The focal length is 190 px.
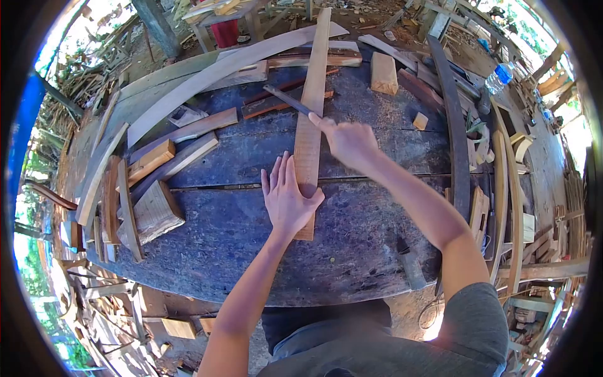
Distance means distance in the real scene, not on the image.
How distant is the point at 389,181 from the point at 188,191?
1.436 ft

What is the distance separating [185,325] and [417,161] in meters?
1.494

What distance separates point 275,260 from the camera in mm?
318

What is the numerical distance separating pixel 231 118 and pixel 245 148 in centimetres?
9.1

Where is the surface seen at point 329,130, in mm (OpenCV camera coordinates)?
(50, -114, 364)

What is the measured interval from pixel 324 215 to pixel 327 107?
26.4cm

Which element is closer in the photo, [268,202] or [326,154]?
[268,202]

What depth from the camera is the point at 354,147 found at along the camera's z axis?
34.0cm

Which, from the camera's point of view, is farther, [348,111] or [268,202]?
[348,111]

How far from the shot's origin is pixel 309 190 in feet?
1.248

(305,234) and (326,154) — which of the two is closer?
(305,234)

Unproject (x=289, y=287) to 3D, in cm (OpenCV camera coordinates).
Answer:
(-2.9, 20.7, 36.6)

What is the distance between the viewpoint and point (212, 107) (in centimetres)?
46.7

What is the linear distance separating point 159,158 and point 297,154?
35.0 cm

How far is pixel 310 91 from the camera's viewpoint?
414mm

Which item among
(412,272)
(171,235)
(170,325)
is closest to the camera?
(412,272)

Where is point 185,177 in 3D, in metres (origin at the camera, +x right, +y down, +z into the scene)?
(-0.292, -0.030, 0.415)

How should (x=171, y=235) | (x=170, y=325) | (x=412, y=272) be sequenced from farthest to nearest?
(x=170, y=325)
(x=171, y=235)
(x=412, y=272)

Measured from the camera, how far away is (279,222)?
0.348 metres

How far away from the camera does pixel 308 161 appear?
395 millimetres

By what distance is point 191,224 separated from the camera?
39.2cm

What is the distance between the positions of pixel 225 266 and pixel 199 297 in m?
0.118

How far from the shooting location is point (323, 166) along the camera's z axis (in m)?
0.420
